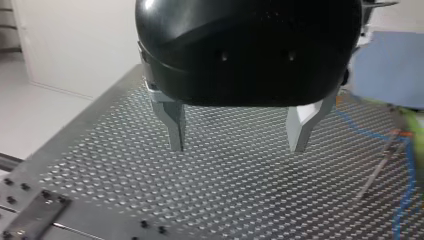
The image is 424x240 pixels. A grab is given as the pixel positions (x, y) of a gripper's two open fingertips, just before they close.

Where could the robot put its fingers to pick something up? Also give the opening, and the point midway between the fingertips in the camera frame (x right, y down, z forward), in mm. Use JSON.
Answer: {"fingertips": [[384, 140], [405, 152]], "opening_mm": 39, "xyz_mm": [333, 31, 567]}

